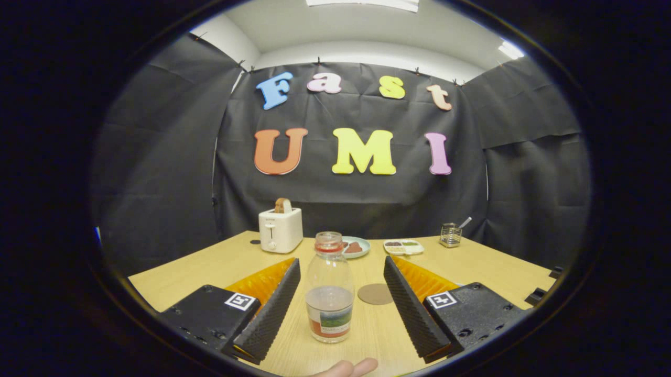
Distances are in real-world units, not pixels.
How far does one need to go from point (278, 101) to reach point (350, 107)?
0.47 metres

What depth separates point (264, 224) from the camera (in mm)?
553

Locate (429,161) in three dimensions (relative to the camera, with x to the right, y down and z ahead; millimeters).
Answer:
(522, -200, 877)

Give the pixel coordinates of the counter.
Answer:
(487,267)

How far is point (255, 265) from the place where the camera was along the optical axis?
42.7cm

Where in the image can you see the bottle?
(330,287)

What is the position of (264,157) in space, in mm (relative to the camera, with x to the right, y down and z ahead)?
(-428, -215, 875)

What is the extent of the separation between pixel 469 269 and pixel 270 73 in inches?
66.76

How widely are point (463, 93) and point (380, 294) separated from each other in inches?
64.19

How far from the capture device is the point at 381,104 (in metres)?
0.91

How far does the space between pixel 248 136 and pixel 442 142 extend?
1197mm

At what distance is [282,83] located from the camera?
2.923 ft

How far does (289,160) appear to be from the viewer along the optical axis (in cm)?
88.1

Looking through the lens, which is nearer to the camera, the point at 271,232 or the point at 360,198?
the point at 271,232

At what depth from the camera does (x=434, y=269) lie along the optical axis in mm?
397

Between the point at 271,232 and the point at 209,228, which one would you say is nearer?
the point at 271,232

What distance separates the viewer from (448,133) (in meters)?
0.87

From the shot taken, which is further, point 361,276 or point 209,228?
point 209,228

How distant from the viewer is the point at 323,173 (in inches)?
34.82
